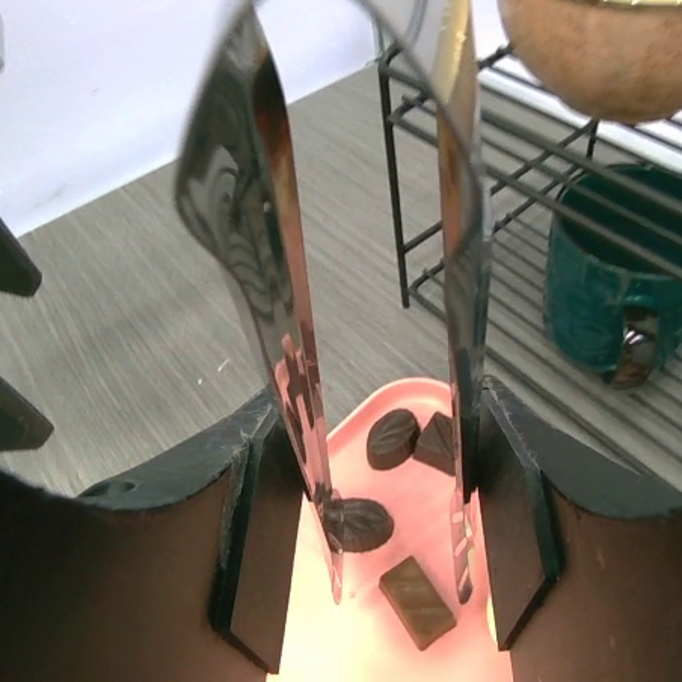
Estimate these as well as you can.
Relative to the pink tray near (355,640), the gripper is on the right.
Vertical direction in the photo, the tan bowl near (635,39) to the pink tray near (355,640): down.
Moving the round dark chocolate near (361,522) over to the teal mug near (619,316) requires a horizontal shift in the frame to the right.
To place the tan bowl near (635,39) at the round dark chocolate near (361,522), the robot would have to move it horizontally to the left in the image.
In this shot, the vertical image direction of the tan bowl near (635,39) with respect to the teal mug near (619,316) is up.
The vertical direction in the picture that takes the tan bowl near (635,39) to the round dark chocolate near (361,522) is down.
